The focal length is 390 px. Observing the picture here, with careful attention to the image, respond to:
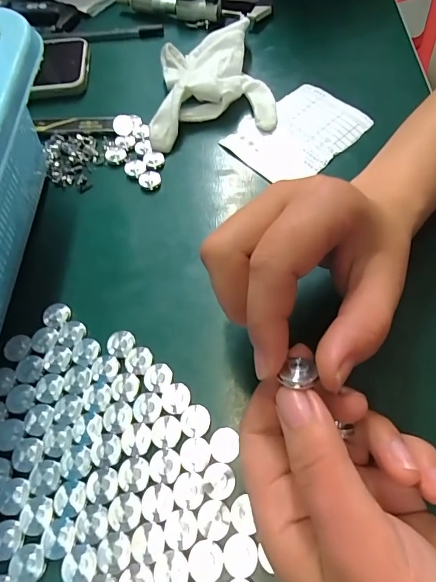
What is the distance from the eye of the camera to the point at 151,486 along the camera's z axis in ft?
0.65

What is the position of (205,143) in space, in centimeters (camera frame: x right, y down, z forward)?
(-0.9, -11.9, 30.1)

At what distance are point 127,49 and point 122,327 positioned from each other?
0.959 ft

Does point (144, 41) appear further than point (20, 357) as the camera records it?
Yes

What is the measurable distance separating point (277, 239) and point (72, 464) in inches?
6.14

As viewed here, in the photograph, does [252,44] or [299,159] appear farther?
[252,44]

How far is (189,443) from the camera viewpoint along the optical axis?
8.06 inches

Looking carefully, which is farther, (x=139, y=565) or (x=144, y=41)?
(x=144, y=41)

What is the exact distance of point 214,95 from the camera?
0.30 m

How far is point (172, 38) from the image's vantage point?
1.221ft

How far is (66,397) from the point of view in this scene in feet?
0.73

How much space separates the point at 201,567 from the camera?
0.18 metres

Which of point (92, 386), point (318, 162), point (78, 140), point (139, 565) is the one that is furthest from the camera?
point (78, 140)

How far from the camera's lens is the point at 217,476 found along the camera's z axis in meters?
0.20

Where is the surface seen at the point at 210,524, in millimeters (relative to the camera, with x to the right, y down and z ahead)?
(-3, 105, 189)

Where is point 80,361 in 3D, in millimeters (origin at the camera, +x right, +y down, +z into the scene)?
(-77, 39, 230)

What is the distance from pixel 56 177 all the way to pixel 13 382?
15.4cm

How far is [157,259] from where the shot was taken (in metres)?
0.26

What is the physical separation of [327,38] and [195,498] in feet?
1.30

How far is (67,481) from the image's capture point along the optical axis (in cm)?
20.5

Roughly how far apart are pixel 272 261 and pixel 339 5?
374 millimetres

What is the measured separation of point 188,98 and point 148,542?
0.29 metres

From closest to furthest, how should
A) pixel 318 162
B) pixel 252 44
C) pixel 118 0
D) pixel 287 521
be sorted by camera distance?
pixel 287 521
pixel 318 162
pixel 252 44
pixel 118 0
